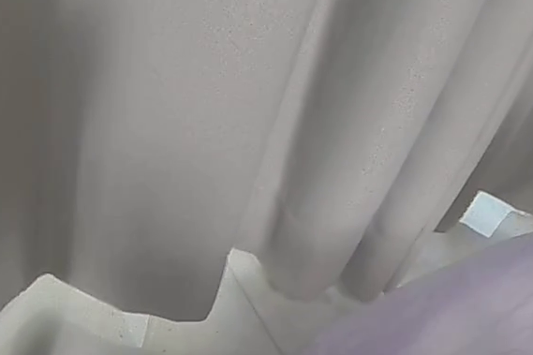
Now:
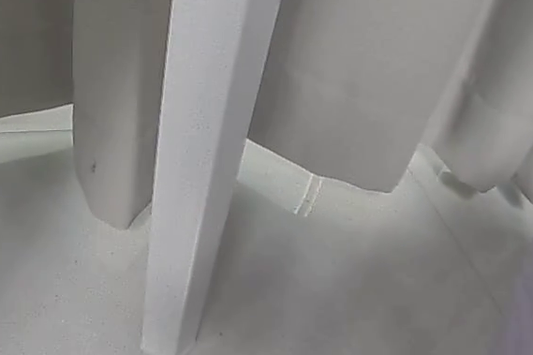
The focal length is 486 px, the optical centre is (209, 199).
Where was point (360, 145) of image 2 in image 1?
[163, 281]
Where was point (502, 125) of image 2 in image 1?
[318, 235]
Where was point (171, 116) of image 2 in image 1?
out of view
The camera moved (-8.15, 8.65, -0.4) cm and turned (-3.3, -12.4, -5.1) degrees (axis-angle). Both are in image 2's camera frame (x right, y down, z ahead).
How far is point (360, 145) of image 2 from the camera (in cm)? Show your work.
Match in image 1: (163, 281)
Lens distortion: small
Corrected for the turn = (163, 281) rotated by (3.3, 12.4, 5.1) degrees = (263, 253)
Shift in y = 253 - 145 = 108 px
Pixels from centre = 253 - 199 = 54 px
Depth = (focal length · move down - pixels from centre · move ahead) / shift = (486 · 8.65 - 54 · (-0.4)) / 108 = (4203.9 - (-21.6)) / 108 = 4225.5 / 108 = 39.1 cm
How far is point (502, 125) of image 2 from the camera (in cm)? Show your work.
Match in image 1: (318, 235)
Lens distortion: too large to triangulate
Depth by eye ≈ 39.0 cm
